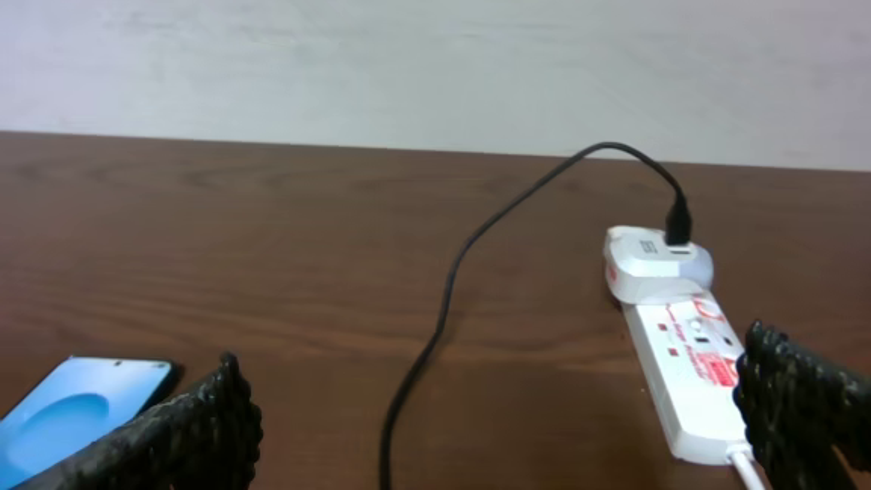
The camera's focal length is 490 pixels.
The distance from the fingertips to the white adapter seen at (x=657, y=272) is 26.1 centimeters.
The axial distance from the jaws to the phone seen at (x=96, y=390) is 14.5 centimeters.
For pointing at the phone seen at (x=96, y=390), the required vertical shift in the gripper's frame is down.
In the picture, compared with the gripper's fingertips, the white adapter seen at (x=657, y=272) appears higher.
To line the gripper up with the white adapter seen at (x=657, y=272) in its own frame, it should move 11.7 centimeters right and 10.0 centimeters down.
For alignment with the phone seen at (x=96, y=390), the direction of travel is left.
